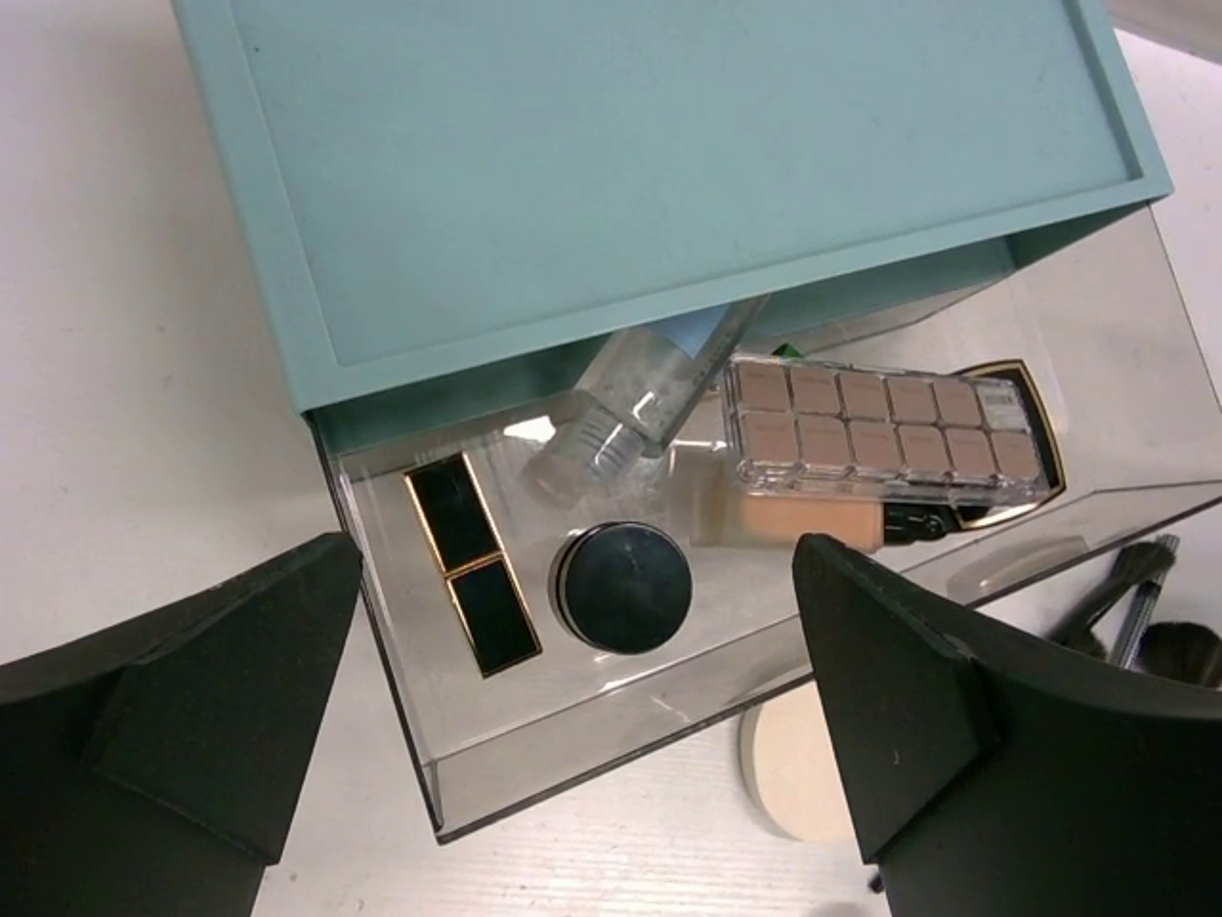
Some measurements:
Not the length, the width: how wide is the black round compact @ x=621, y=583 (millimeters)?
~47 mm
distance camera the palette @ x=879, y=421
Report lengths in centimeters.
~28.2 cm
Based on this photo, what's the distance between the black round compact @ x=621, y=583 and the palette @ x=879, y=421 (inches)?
~4.6 in
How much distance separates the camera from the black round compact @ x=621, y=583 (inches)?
~10.0 in
